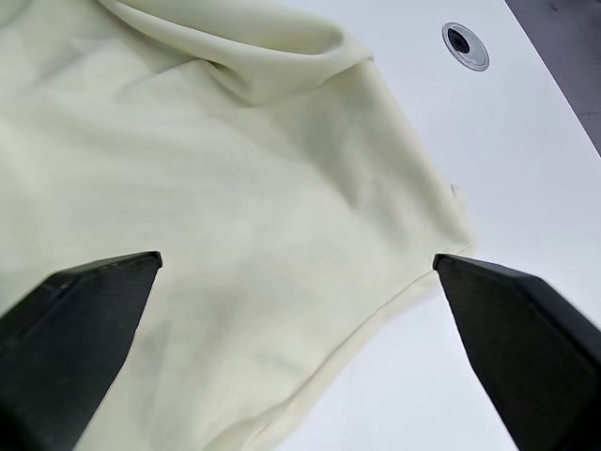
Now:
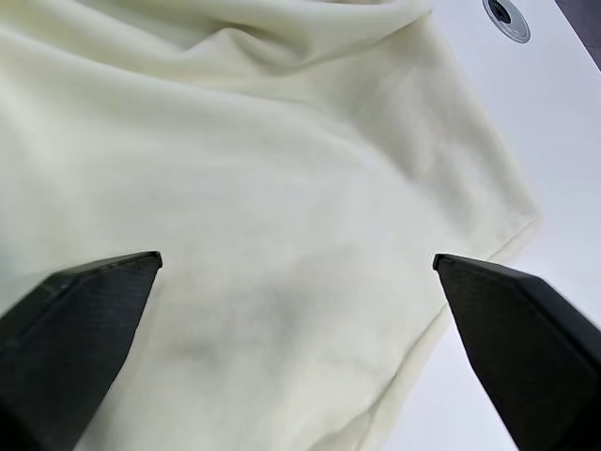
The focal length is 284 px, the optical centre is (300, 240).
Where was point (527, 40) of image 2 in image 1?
[485, 68]
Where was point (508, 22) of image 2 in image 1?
[466, 51]
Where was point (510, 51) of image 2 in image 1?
[466, 80]
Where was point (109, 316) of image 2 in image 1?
on the gripper
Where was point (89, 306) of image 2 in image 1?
on the gripper
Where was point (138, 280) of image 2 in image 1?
on the gripper
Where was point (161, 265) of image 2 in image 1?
on the gripper
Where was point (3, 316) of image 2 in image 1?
on the gripper
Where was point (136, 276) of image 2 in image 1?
on the gripper
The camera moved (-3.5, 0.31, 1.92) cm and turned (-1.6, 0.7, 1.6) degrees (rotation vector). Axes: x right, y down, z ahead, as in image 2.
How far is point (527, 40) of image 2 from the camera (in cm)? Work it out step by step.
Match in image 1: (485, 68)
Lens distortion: small
Corrected for the turn = (485, 68) rotated by (1.6, -0.7, -1.6) degrees = (478, 53)
Shift in x = 478 - 527 = -49 px
Pixels from centre = 478 - 300 = 178 px
Depth = (focal length * move right - pixels from centre * move ahead) / shift = (284 * (-3.5) - 178 * 1.92) / (-49) = (-994 - 341.76) / (-49) = -1335.76 / (-49) = 27.3 cm
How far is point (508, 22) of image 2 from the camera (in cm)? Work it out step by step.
Match in image 1: (466, 51)
Lens distortion: small
Corrected for the turn = (466, 51) rotated by (1.6, -0.7, -1.6) degrees = (459, 36)
Shift in x = 459 - 508 = -49 px
Pixels from centre = 459 - 300 = 159 px
Depth = (focal length * move right - pixels from centre * move ahead) / shift = (284 * (-3.5) - 159 * 1.92) / (-49) = (-994 - 305.28) / (-49) = -1299.28 / (-49) = 26.5 cm
